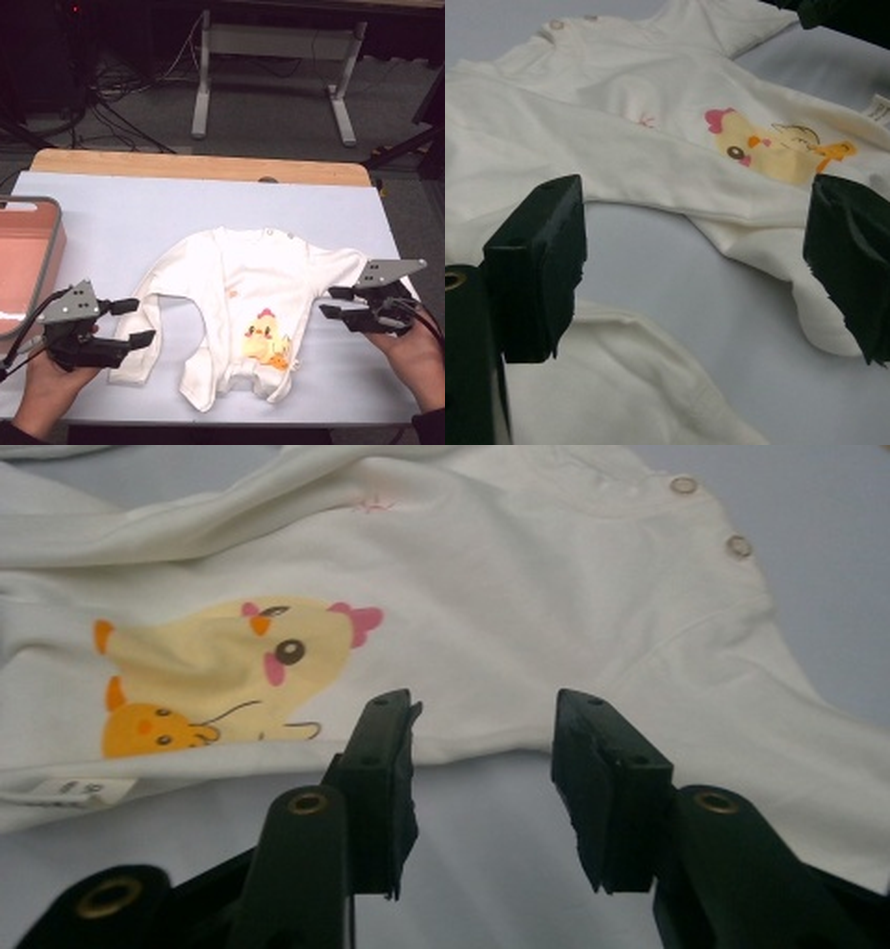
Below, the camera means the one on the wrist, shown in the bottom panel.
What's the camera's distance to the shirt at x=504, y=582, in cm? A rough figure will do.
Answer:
approx. 20 cm
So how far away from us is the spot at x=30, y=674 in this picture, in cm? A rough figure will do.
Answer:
approx. 15 cm
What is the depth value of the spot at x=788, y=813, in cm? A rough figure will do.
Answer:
approx. 17 cm
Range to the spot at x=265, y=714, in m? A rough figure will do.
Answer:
approx. 0.18 m
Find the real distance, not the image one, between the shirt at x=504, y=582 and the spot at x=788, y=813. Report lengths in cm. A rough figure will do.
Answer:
approx. 14 cm
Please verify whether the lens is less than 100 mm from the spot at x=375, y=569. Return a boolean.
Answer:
false
